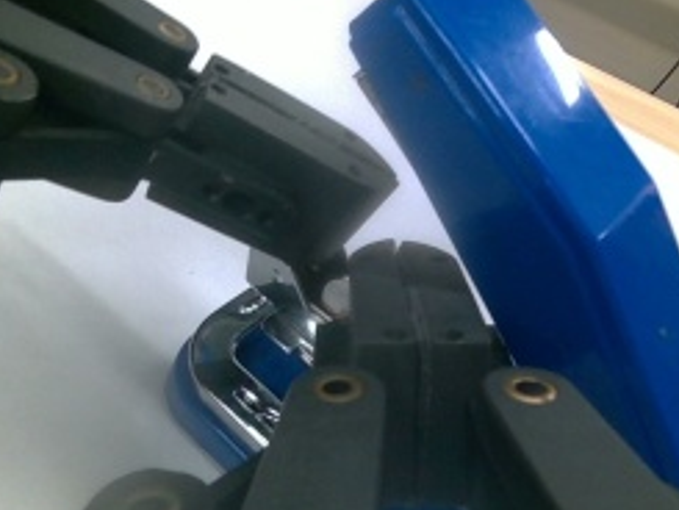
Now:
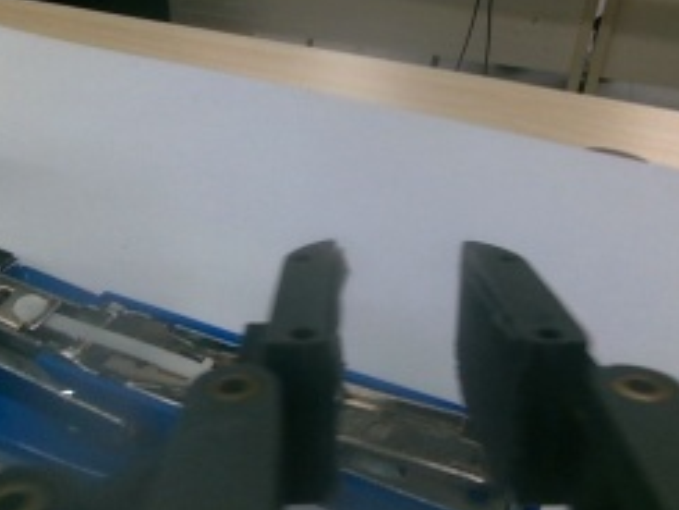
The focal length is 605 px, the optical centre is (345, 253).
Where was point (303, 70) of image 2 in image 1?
[633, 116]
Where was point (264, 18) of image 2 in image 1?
out of view
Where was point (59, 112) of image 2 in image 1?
hidden
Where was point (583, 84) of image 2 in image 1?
out of view
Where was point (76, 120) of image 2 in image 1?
hidden
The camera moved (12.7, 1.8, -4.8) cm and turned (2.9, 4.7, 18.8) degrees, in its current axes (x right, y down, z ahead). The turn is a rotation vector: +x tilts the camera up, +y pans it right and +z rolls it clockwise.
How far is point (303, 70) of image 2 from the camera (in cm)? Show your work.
In image 1: (633, 116)
Lens distortion: small
Corrected for the turn = (633, 116) rotated by (-2.9, -4.7, -18.8) degrees = (521, 78)
Disparity in x = 521 − 303 = 218 px
Pixels from centre = 521 − 345 = 176 px
Depth = (focal length × move right − pixels from centre × move ahead) / disparity = (605 × 12.7 − 176 × (-4.8)) / 218 = (7683.5 − (-844.8)) / 218 = 8528.3 / 218 = 39.1 cm
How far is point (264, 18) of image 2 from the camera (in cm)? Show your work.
In image 1: out of view, so can't triangulate
Estimated depth ≈ 147.4 cm
